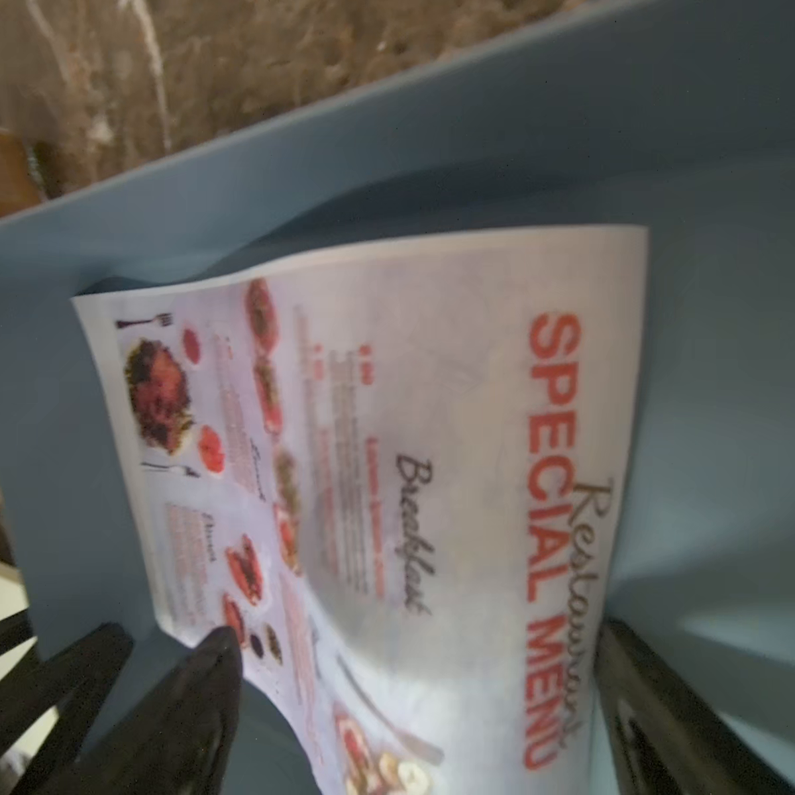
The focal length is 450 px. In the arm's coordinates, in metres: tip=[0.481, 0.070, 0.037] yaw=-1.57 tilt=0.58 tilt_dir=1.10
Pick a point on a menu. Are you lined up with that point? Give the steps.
Menu: at (373, 407)
Going straight down, the gripper lands at: (420, 648)
Gap right in the picture ≈ -0.009 m
Gap up in the picture ≈ 0.049 m
Picture right, in the arm's axes = (cos(yaw), sin(yaw)) = (cos(-1.57), sin(-1.57)) = (0.001, -1.000)
Picture up, in the arm's axes = (-sin(yaw), cos(yaw)) = (1.000, 0.001)
Move = gap right × picture right + gap up × picture up = -0.009 × (0.001, -1.000) + 0.049 × (1.000, 0.001) = (0.049, 0.009) m
Goal = tip + move = (0.481, 0.070) + (0.049, 0.009) = (0.530, 0.079) m
Distance to move = √(0.049² + 0.009²) = 0.050 m
Lined up (within 0.02 m)? 0.050 ≥ 0.02, so no
